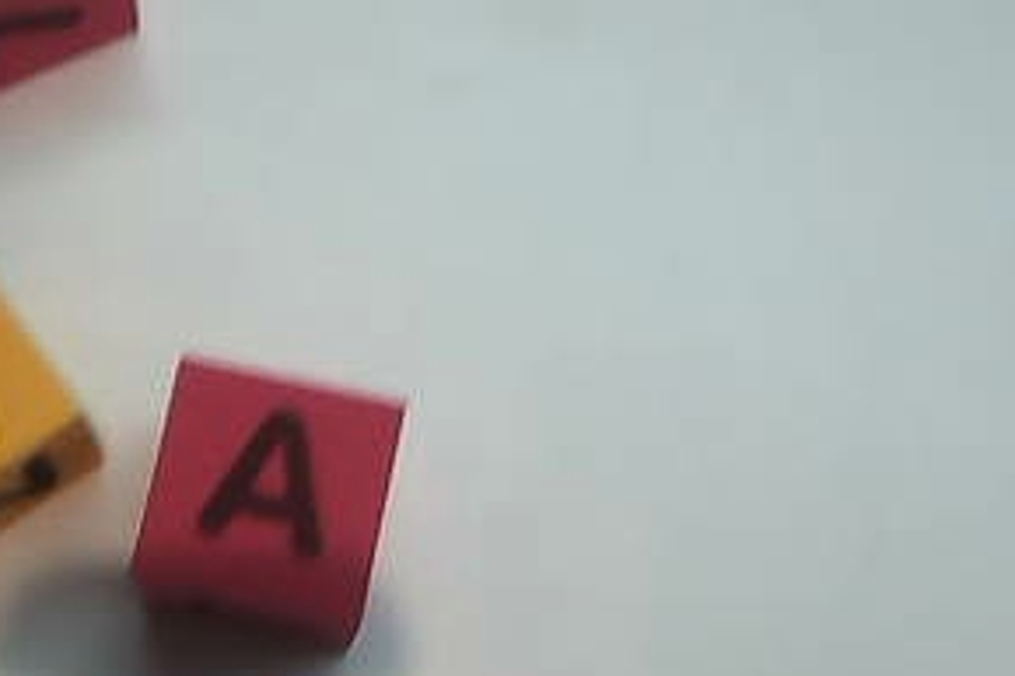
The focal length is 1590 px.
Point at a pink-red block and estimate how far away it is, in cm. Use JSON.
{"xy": [264, 513], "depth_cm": 33.7}
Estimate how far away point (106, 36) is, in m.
0.411
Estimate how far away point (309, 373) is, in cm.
39.9
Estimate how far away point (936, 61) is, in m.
0.429
